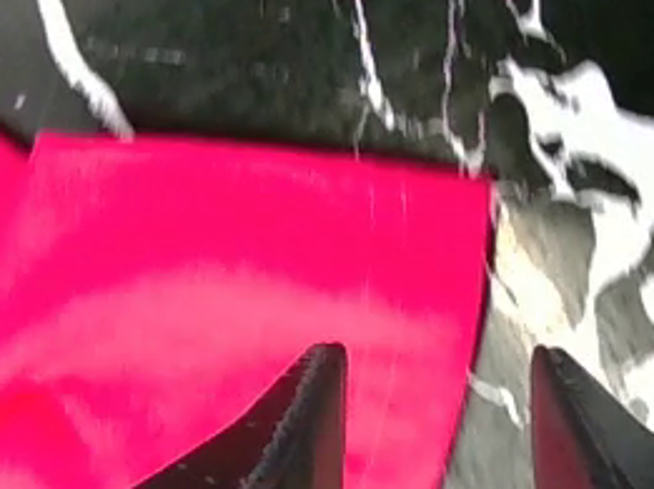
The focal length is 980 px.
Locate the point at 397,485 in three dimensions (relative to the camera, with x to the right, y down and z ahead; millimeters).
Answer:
(15, 51, 208)

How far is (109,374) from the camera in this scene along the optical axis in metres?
0.214

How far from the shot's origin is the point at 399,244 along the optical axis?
7.47 inches

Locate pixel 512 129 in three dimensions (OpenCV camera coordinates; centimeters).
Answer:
(3.4, -2.1, 17.5)

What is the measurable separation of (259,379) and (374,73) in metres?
0.067

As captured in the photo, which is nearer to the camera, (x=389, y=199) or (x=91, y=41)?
(x=389, y=199)

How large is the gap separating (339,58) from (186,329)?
0.211ft

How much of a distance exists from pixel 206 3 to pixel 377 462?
0.099 metres

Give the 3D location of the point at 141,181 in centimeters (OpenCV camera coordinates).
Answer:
(-3.7, -1.3, 20.7)

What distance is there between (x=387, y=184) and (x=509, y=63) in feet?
0.111

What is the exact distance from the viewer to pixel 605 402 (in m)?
0.117

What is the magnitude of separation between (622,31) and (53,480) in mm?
150

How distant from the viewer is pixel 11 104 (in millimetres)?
225

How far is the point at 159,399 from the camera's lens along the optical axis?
0.211 m

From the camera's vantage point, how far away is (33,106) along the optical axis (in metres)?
0.222

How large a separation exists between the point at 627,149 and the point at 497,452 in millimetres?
71

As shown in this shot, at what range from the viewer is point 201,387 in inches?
8.16

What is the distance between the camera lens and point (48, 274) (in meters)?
0.216

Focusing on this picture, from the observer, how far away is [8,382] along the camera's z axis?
22.2 cm

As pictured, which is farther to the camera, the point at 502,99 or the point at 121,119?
the point at 121,119

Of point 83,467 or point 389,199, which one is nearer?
point 389,199
